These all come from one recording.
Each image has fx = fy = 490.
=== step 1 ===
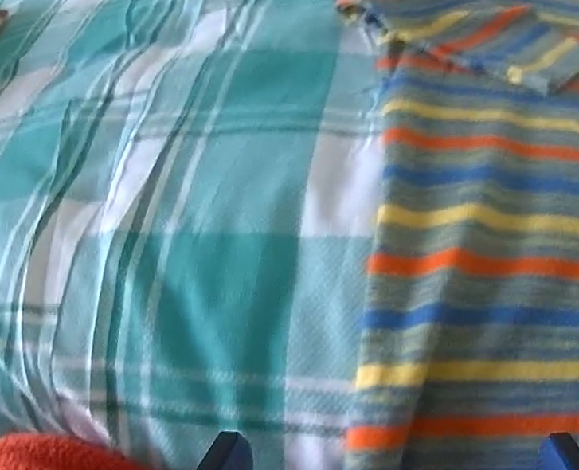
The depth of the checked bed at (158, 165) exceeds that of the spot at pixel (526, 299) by 82 millimetres.
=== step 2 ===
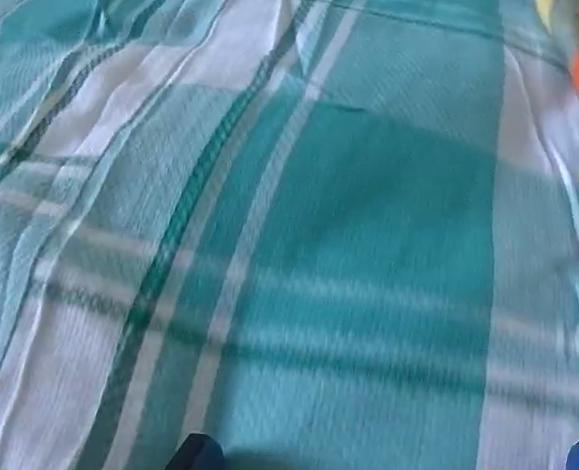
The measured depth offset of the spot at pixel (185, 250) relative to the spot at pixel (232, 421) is 28 millimetres.
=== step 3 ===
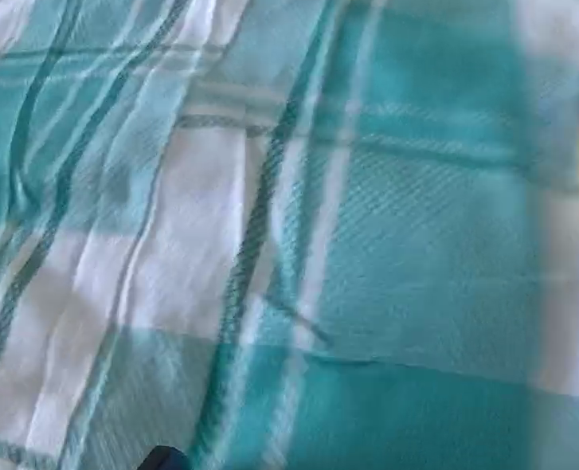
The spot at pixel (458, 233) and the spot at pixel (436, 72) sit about 80 millimetres from each other.
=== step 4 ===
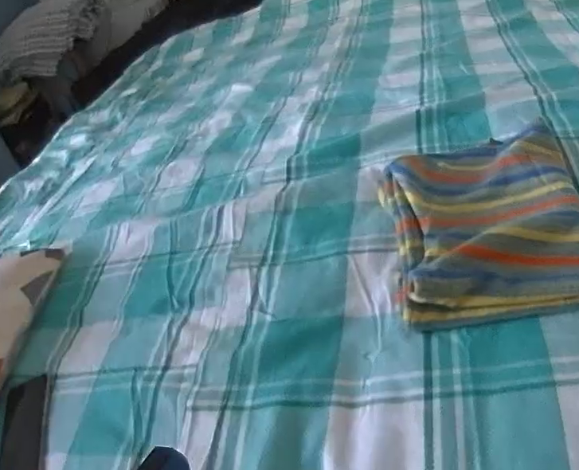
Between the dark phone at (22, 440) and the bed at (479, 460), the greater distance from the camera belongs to the dark phone.
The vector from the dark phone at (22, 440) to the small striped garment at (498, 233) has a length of 524 millimetres.
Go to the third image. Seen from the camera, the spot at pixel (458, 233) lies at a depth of 146 millimetres.
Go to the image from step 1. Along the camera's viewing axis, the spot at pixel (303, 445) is 184 millimetres out.
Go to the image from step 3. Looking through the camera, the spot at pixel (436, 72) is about 189 millimetres away.
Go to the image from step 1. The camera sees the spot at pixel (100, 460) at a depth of 188 millimetres.
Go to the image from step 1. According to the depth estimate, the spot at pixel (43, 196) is 273 millimetres from the camera.
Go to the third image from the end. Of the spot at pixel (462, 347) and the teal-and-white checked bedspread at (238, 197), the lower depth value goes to the spot at pixel (462, 347).
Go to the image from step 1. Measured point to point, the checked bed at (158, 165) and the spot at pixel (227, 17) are 163 millimetres apart.
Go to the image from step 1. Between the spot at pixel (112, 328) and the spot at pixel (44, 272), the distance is 59 millimetres.
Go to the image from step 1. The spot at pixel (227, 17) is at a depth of 362 millimetres.
